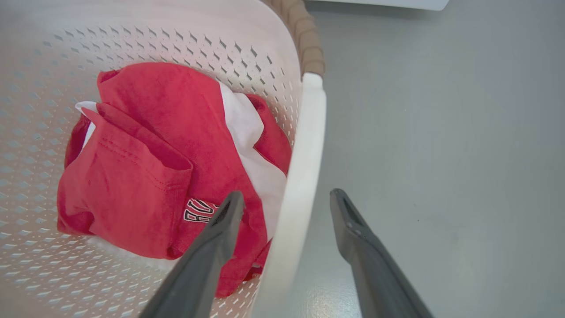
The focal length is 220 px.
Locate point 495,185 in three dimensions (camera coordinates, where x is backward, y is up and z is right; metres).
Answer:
(-0.204, -0.025, 0.207)

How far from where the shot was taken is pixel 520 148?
20.4cm

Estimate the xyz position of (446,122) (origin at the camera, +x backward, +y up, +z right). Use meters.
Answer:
(-0.218, 0.037, 0.166)

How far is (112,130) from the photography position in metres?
0.163

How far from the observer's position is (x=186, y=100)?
0.177 m

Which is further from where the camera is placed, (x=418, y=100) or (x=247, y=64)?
(x=418, y=100)

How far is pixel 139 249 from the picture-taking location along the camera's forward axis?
0.170 meters

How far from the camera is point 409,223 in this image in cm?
21.0

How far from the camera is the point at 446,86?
0.728 feet

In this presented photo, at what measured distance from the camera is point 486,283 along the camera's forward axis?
19.4 cm

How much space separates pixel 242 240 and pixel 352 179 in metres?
0.123

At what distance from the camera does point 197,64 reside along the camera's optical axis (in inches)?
7.06

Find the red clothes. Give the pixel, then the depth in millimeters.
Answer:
(145, 176), 159 millimeters

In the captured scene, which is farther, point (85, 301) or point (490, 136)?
point (490, 136)

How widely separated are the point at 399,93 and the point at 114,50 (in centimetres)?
27.8

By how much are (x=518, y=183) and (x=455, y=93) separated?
0.106 metres

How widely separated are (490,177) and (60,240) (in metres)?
0.424
